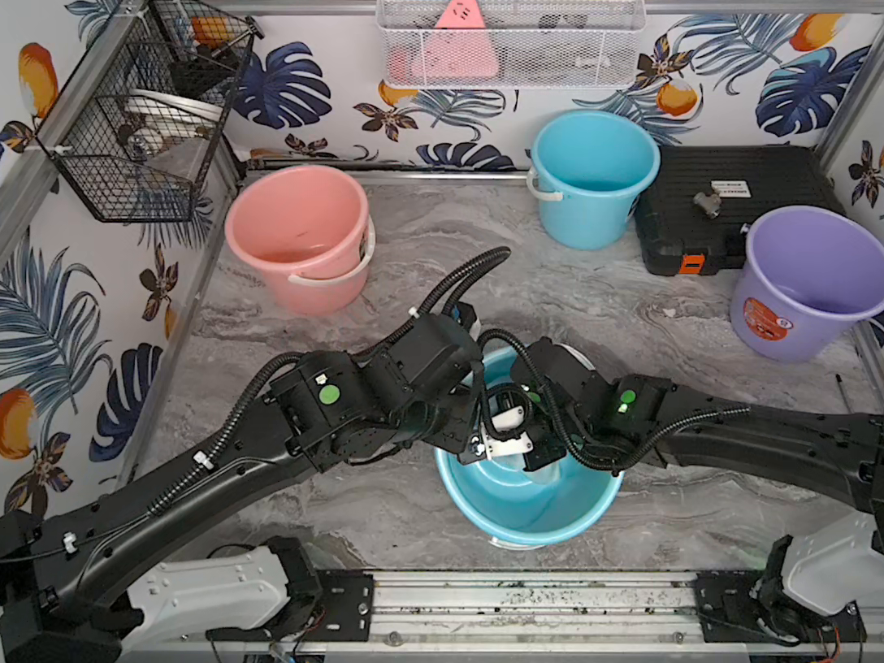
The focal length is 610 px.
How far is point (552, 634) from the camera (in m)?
0.750
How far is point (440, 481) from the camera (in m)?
0.666
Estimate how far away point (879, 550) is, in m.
0.461
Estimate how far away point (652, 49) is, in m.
1.035
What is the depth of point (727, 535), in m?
0.820
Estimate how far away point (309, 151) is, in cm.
128.7
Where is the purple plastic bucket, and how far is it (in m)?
(808, 275), 0.882 m
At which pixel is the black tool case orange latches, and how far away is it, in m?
(693, 215), 1.082 m
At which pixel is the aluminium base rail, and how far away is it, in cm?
(413, 611), 77.0 cm
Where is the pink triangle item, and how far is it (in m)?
(458, 48), 0.902 m
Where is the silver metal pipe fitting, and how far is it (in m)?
(711, 204), 1.077 m
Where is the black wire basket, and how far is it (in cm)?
(138, 132), 84.6 cm
